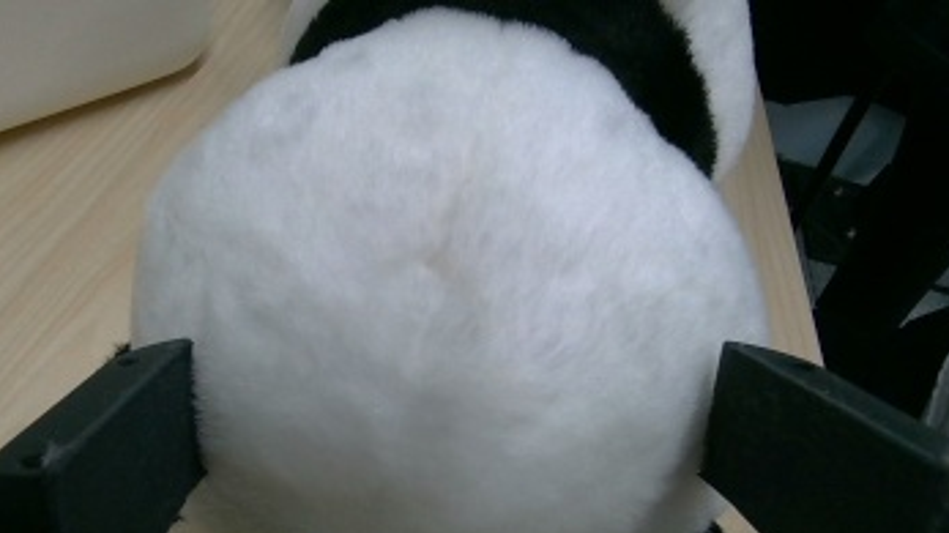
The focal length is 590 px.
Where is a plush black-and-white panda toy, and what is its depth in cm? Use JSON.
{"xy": [444, 266], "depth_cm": 7.6}
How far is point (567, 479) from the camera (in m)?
0.077
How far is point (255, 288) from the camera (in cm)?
8.1
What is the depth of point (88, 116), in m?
0.267
